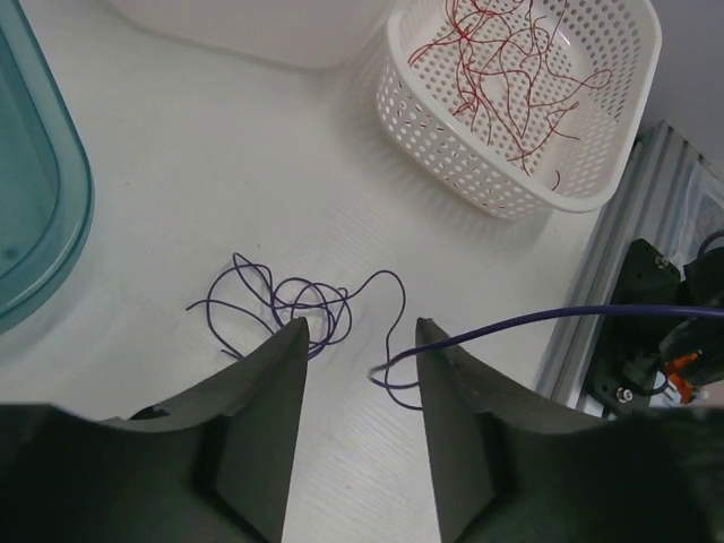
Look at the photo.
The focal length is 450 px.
> Compute the depth of the surface at (619, 126) in camera coordinates. In cm, please.
43.2 cm
> Ranking the surface at (356, 119) and the surface at (577, 217) by distance from the camera, which comes out farther?
the surface at (577, 217)
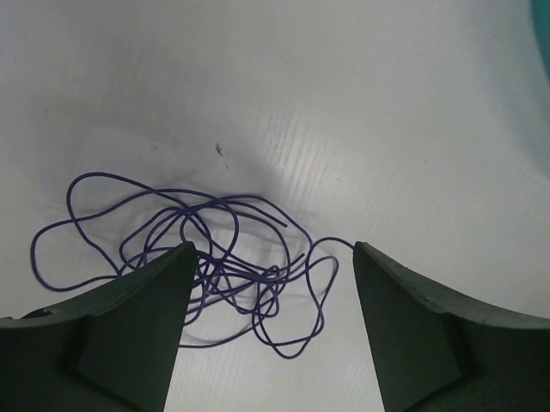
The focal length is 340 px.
> Compute the depth of the surface at (516, 18) in camera coordinates. In cm, please.
20.4 cm
> Ranking the surface at (141, 331) and the surface at (74, 262) by distance from the camera, which comes out farther?
the surface at (74, 262)
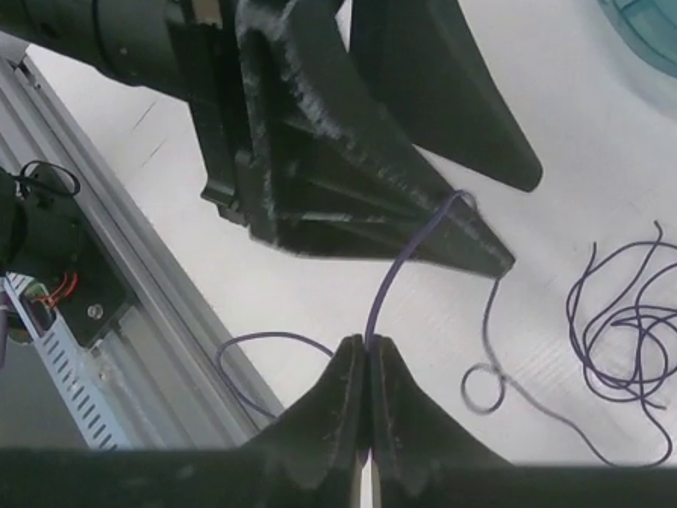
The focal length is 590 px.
> Compute the depth of the surface at (79, 140) in camera coordinates. In cm, please.
61.2 cm
> Ranking the surface at (471, 254) and the surface at (471, 184) by distance from the camera, which comes out farther?
the surface at (471, 184)
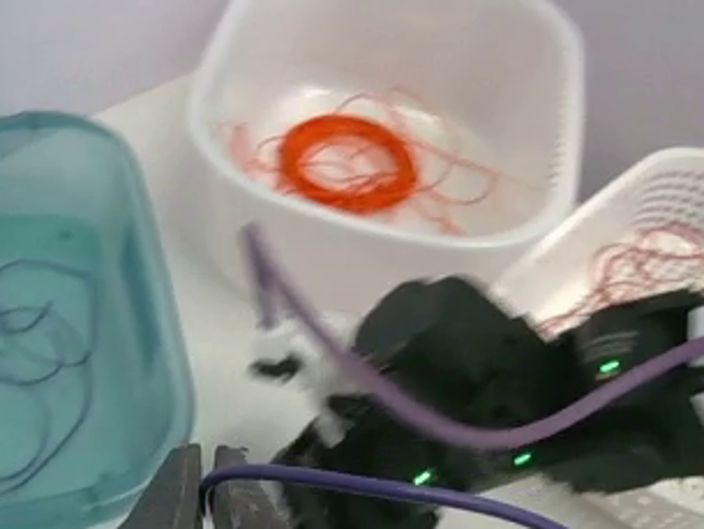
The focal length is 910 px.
> Compute the depth of the surface at (686, 118) in camera coordinates. In cm, please.
88.7 cm
> Ranking the surface at (188, 315) and the surface at (185, 144) by distance from the camera, which comes out farther?
the surface at (185, 144)
